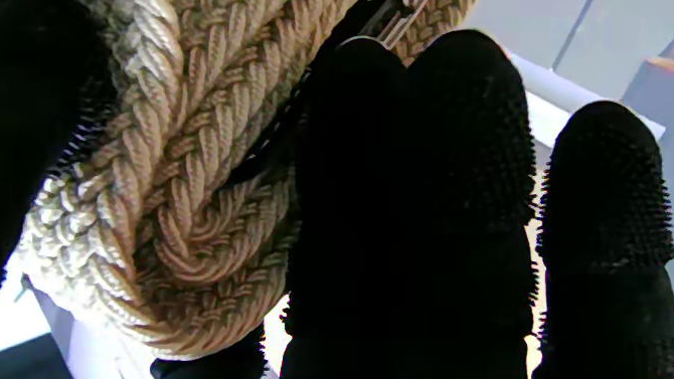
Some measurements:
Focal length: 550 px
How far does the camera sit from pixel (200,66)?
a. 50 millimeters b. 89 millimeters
b.
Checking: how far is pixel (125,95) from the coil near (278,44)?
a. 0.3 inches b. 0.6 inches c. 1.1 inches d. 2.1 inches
c.
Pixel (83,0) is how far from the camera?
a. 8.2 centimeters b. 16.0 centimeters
a.
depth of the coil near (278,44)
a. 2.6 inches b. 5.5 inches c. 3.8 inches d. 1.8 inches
c.
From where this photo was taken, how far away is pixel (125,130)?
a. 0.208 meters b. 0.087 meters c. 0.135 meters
b.
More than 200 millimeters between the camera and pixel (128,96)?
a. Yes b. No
b.
